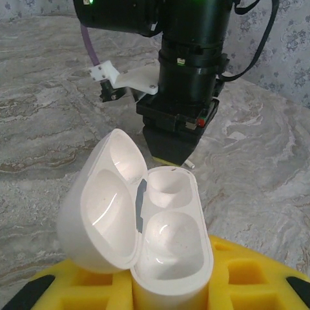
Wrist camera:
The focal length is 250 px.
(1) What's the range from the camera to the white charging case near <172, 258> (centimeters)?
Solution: roughly 6.7 cm
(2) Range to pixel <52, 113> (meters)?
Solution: roughly 0.347 m
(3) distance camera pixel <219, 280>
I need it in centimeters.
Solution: roughly 5.9 cm
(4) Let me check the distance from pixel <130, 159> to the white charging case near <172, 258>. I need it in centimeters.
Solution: roughly 4.3 cm
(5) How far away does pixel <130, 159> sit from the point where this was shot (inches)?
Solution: roughly 3.9 in
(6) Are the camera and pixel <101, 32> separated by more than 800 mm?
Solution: no
